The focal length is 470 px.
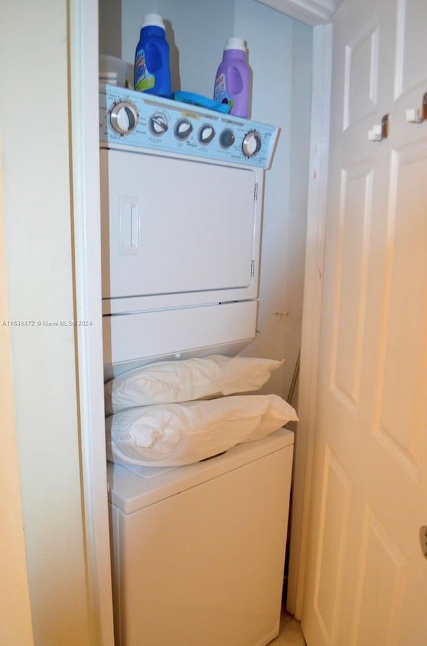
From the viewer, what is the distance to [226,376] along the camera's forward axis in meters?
1.52

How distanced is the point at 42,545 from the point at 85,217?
71 centimetres

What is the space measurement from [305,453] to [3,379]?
114 cm

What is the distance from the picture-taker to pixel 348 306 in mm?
1332

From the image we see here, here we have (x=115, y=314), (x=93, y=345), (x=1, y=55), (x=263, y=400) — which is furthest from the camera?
(x=263, y=400)

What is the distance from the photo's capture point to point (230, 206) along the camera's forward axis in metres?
1.48

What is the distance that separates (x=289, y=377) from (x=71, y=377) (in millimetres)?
1145

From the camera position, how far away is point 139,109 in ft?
3.89

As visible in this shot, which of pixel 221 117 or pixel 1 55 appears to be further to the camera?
pixel 221 117

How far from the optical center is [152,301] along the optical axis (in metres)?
1.33

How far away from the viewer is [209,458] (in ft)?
4.57

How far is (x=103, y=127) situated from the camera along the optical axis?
1.15 m

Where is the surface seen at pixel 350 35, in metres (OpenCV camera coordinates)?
(0.39, -0.81, 1.33)

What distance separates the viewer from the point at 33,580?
3.39 feet

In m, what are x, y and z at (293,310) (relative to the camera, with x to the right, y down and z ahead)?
(0.32, -0.05, 1.92)

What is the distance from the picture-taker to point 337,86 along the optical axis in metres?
1.43

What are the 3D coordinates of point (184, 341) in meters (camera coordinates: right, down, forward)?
(-0.09, 0.05, 1.44)

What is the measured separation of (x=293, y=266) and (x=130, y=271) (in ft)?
2.67

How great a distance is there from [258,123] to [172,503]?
1.15m

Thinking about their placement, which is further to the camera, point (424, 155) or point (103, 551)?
point (103, 551)

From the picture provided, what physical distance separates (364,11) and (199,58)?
60 centimetres

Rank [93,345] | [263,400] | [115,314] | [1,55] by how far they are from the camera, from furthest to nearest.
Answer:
[263,400] → [115,314] → [93,345] → [1,55]

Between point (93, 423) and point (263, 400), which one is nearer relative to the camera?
point (93, 423)
